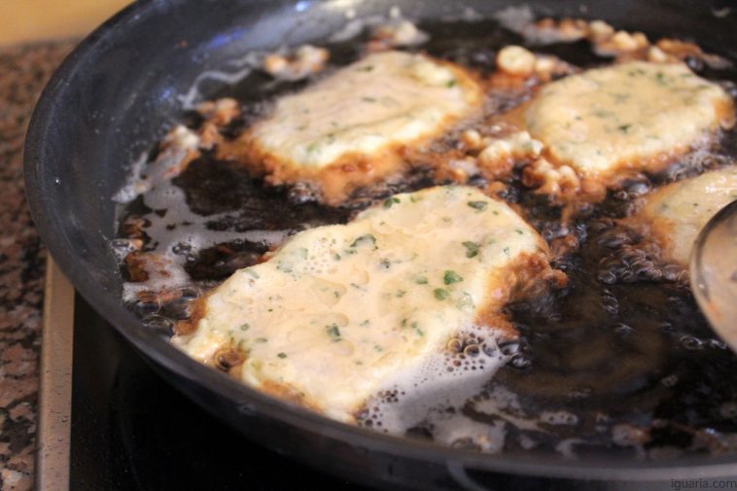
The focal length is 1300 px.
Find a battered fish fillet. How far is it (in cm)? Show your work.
Pixel: (368, 298)
Edges: (196, 359), (535, 233)
Span in the image = √((535 - 196)² + (359 - 233)²) = 362 px
True span ≈ 10.0 cm
Distance from the camera = focal length · true span / span in the image = 1300 · 10.0 / 362 = 35.9 cm
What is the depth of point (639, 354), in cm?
35.2
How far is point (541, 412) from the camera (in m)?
0.337
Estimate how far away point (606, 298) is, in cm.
36.9
